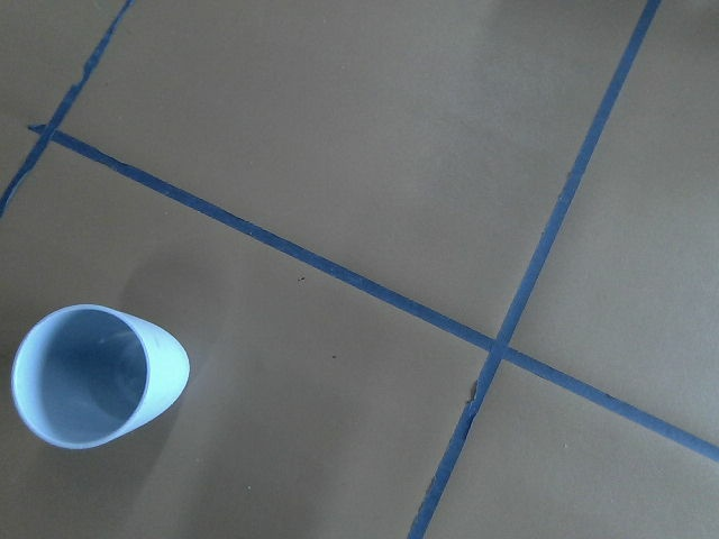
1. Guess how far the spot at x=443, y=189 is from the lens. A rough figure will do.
roughly 42 centimetres
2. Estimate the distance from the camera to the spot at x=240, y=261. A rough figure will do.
roughly 41 centimetres
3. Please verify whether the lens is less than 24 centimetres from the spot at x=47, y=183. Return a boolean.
false
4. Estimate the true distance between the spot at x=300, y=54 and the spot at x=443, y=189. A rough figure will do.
roughly 17 centimetres
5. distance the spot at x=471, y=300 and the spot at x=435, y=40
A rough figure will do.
roughly 22 centimetres
